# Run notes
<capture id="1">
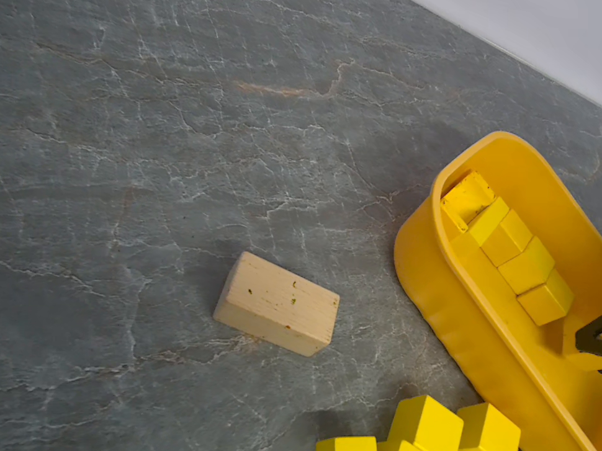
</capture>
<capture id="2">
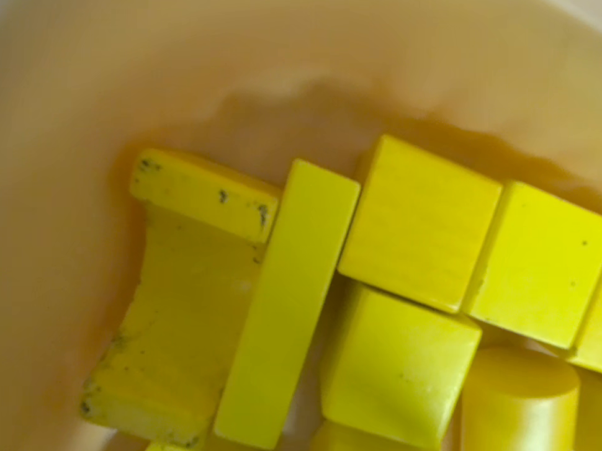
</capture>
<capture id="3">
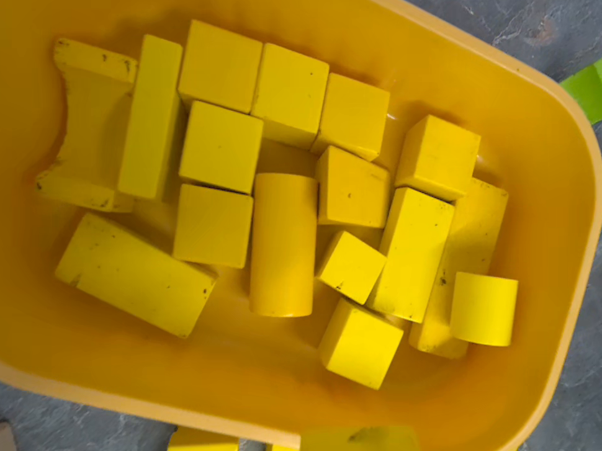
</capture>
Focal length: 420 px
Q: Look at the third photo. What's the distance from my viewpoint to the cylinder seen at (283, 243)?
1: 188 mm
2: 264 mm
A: 1: 188 mm
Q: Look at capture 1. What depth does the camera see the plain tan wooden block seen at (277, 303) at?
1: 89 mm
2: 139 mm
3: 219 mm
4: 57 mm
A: 3: 219 mm
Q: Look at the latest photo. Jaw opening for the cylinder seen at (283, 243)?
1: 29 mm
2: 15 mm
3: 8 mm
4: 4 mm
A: 1: 29 mm
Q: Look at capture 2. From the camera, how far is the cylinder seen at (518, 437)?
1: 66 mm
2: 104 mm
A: 2: 104 mm
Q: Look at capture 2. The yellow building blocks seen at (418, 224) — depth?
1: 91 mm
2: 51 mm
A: 1: 91 mm
